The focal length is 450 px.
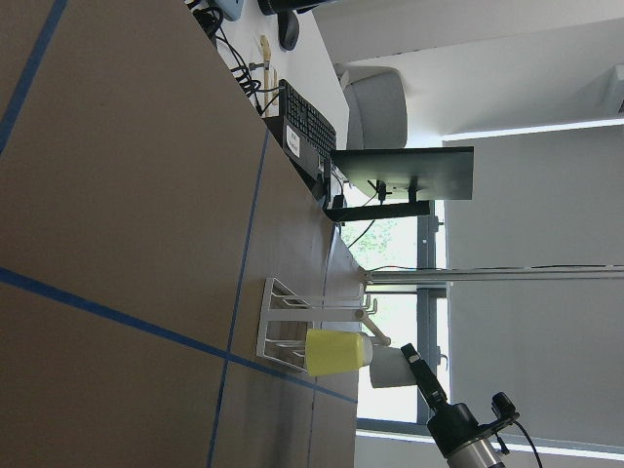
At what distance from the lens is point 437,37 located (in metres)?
2.189

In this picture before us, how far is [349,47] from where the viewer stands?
7.637 feet

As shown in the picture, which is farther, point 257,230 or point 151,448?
point 257,230

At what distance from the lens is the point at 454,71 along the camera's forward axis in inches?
91.53

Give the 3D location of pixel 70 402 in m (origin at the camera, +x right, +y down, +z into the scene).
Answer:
(-0.210, 0.144, 0.392)

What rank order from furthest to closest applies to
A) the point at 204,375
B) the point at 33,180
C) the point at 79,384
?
the point at 204,375, the point at 79,384, the point at 33,180

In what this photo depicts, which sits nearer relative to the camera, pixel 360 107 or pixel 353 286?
pixel 353 286

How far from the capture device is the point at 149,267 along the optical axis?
496 millimetres

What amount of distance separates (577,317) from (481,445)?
188.6 centimetres

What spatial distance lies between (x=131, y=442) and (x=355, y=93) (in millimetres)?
2230

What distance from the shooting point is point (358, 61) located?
2295 mm

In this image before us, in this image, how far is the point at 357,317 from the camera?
69.5 centimetres

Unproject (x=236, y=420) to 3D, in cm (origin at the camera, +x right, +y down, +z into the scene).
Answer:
(-11.0, 26.7, 65.8)

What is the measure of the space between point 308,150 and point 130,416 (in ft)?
2.573

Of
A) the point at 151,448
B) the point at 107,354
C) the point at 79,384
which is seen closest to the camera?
the point at 79,384

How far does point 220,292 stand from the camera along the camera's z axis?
2.082ft

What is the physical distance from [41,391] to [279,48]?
0.982m

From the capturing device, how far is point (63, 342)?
15.27 inches

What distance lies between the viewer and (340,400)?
3.822 ft

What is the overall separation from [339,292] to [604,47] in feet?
6.192

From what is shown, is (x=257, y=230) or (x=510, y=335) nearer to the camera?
(x=257, y=230)

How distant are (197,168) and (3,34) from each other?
0.269 m

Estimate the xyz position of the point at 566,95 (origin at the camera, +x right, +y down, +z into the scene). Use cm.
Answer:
(136.1, -75.8, 241.9)
